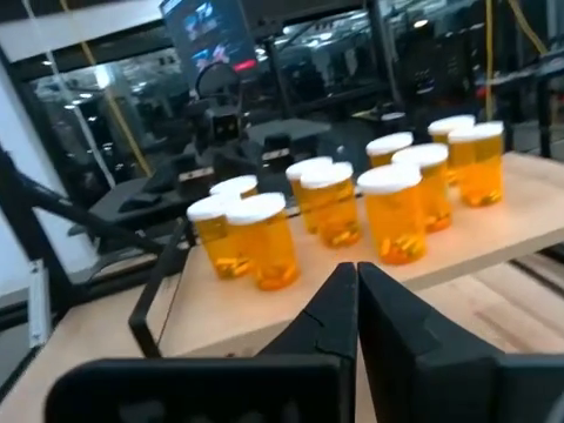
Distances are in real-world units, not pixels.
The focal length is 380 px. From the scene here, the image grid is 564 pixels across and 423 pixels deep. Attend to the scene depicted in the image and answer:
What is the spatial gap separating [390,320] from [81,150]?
4135 millimetres

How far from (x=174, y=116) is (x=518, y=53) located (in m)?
3.554

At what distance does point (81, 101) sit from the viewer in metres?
3.628

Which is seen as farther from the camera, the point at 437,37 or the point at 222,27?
the point at 437,37

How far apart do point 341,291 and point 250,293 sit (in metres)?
0.231

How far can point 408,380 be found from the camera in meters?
0.060

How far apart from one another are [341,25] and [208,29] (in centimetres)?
269.7

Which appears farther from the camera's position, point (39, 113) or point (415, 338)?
point (39, 113)

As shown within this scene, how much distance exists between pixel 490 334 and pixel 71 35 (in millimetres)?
4013

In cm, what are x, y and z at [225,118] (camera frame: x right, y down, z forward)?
(-8.3, -14.0, 58.7)

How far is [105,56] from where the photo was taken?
11.643 ft

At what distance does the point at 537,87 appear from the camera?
2763mm

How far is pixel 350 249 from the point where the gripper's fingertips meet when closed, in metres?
0.223

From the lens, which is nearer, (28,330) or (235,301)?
(235,301)

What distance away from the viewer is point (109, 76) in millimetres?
3605

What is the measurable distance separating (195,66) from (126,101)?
2722 mm

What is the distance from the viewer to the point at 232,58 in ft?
3.891

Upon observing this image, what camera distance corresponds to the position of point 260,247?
28.7 cm

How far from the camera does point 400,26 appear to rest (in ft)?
11.273

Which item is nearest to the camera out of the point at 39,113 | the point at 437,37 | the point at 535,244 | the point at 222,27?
the point at 535,244

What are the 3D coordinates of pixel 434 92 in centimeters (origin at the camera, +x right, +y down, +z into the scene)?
(98.1, -76.8, 236.3)

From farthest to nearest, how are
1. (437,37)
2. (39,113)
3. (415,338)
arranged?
1. (39,113)
2. (437,37)
3. (415,338)

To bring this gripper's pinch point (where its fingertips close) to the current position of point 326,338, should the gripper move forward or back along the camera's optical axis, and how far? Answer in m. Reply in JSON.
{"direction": "back", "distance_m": 0.044}

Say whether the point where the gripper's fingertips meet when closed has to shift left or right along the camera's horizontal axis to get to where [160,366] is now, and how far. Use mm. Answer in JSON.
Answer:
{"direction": "left", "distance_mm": 34}

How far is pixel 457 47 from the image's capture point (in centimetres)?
228.4

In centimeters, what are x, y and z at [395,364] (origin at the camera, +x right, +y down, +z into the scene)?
(2.0, 2.8, 6.7)

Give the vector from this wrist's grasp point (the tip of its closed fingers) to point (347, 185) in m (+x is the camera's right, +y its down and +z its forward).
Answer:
(0.033, -0.041, 0.212)
